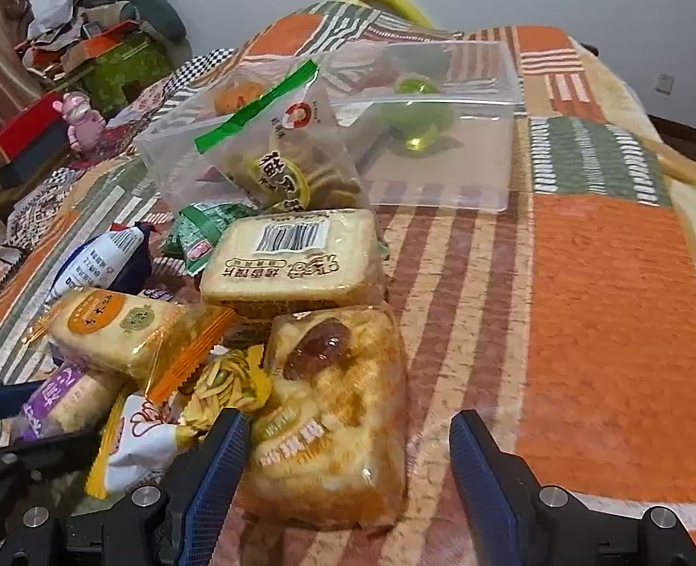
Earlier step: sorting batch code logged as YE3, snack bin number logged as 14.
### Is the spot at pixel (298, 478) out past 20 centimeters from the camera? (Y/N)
N

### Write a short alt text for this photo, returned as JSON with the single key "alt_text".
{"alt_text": "Open robot gripper in front of a pile of packaged snacks and a clear plastic box on a patterned cloth"}

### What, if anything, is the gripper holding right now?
The gripper's jaws are open and it isn't holding anything.

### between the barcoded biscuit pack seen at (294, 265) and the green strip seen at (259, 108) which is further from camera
The farther one is the green strip.

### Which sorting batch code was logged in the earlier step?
YE3

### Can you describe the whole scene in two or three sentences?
A pile of individually wrapped snacks lies on an orange, green and striped cloth, with a clear plastic box behind it. The two dark jaws of a gripper reach in from the bottom edge. In the background there is a cluttered area with a pink toy figure on the left and a pale wall with a socket on the right.

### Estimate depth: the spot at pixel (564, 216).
Close to 20.0 centimeters.

